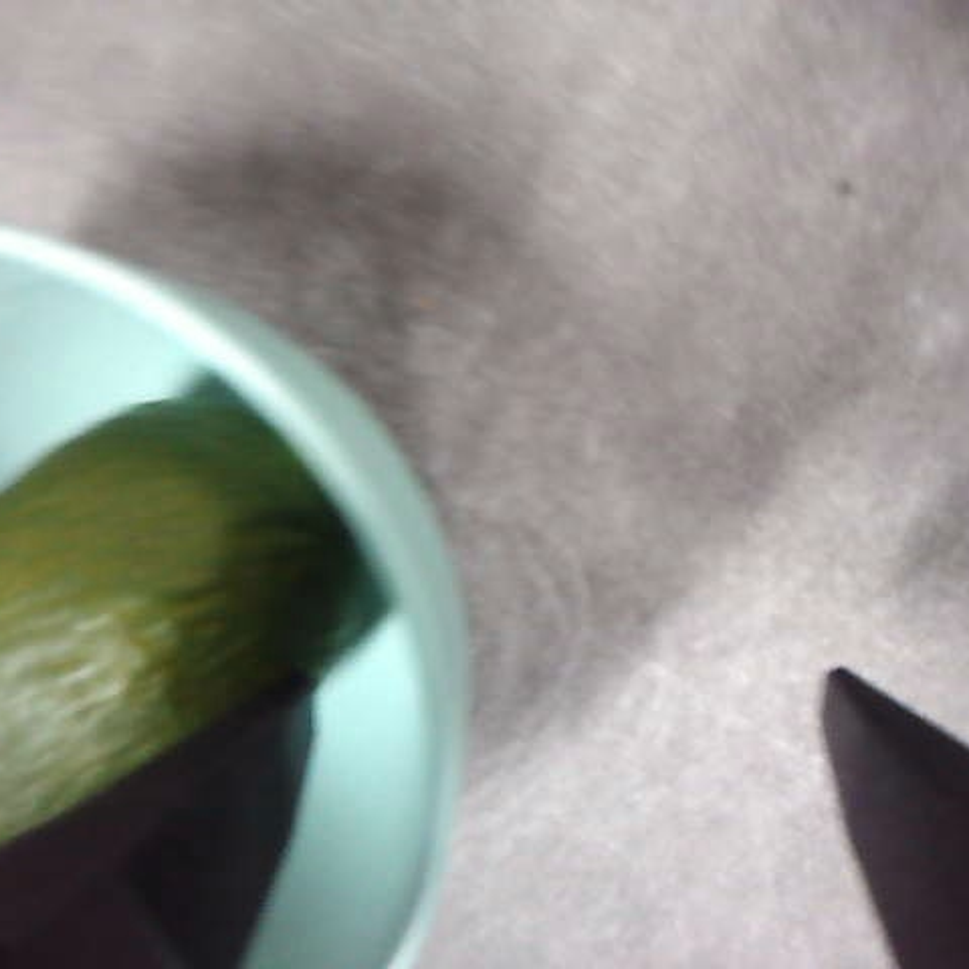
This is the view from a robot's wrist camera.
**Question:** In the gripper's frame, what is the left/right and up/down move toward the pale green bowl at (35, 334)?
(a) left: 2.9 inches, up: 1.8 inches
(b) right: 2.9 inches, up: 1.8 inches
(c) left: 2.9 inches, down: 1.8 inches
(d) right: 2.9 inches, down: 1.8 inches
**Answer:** (a)

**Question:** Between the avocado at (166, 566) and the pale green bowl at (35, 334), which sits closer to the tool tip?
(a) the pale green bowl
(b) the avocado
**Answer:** (b)

